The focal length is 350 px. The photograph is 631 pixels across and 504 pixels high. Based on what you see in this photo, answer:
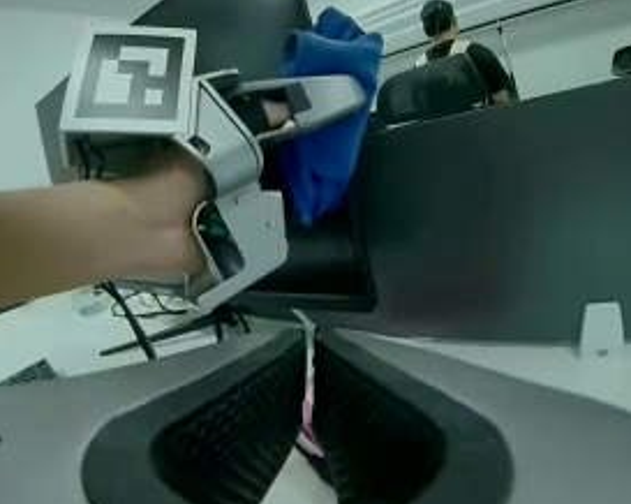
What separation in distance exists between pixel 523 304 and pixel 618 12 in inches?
138.11

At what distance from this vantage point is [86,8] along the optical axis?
2048 millimetres

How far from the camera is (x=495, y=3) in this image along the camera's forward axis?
2.36m

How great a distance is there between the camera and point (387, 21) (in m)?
2.69

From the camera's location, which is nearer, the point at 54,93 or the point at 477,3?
the point at 54,93

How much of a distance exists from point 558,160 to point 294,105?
236 millimetres

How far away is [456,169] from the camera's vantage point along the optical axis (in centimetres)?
31.3

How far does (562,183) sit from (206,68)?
0.35m

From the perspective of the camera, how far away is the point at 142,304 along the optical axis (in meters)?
0.76

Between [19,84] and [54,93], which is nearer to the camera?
[54,93]

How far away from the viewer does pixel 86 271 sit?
0.17 m

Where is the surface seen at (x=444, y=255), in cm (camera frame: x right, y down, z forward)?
(13.3, 0.7, 35.6)

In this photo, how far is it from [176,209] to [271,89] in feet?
0.29

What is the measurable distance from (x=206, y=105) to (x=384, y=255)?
0.28 meters

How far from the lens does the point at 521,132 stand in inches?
10.60

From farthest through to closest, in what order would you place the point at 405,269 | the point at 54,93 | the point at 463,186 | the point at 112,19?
the point at 112,19
the point at 54,93
the point at 405,269
the point at 463,186

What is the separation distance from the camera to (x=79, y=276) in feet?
0.54

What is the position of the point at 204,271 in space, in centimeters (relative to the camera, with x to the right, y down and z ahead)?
(-6.3, 1.3, 20.0)

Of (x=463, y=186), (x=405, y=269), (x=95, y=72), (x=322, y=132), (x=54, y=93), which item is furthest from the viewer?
(x=54, y=93)

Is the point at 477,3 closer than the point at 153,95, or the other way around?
the point at 153,95

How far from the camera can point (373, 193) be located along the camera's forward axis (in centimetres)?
36.8

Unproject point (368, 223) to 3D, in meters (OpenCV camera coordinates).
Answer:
(0.059, -0.031, 0.386)
